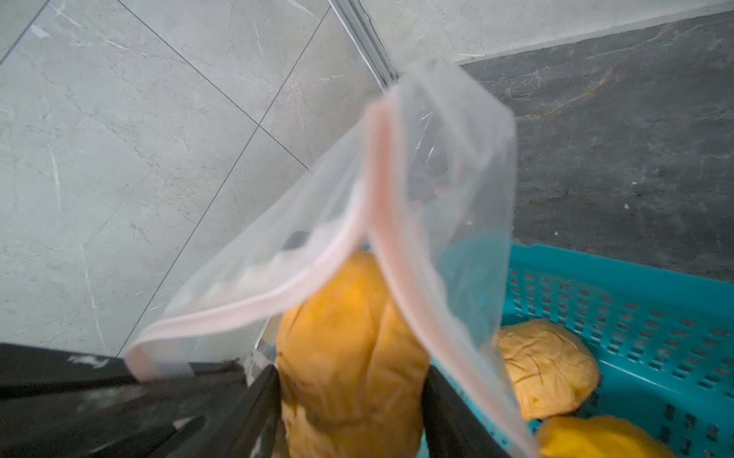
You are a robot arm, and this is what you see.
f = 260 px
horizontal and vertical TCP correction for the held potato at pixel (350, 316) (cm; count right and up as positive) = [-0.2, 2.8]
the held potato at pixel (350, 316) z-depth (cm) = 8.2
